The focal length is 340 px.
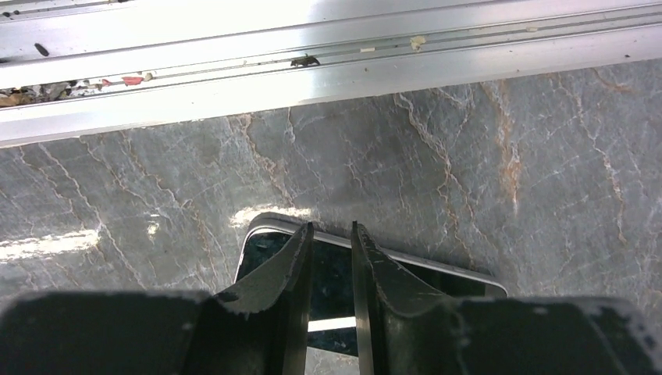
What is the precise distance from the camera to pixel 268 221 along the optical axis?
0.169 m

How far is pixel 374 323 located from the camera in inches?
2.59

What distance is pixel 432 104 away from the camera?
0.502ft

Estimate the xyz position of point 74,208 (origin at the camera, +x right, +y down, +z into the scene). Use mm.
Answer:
(-127, 10, 162)

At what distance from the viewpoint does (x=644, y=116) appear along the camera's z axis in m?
0.161

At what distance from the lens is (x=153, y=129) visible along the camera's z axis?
0.150 meters

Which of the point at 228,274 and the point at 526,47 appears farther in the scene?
the point at 228,274

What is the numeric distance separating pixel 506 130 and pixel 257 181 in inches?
4.78

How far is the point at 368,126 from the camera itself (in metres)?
0.155

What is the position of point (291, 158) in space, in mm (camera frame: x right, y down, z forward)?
(-21, -14, 159)

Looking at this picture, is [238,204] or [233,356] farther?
[238,204]

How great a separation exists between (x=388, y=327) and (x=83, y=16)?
0.179 metres

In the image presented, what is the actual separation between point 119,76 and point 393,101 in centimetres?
12.5

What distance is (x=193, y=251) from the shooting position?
17.5 centimetres

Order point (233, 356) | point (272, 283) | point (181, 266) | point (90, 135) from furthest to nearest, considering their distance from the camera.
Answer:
point (181, 266), point (90, 135), point (272, 283), point (233, 356)

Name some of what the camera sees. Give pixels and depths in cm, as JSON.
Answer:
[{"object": "aluminium rail", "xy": [311, 48], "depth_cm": 14.9}]

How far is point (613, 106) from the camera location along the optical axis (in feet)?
0.519

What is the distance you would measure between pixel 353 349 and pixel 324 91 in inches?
5.69
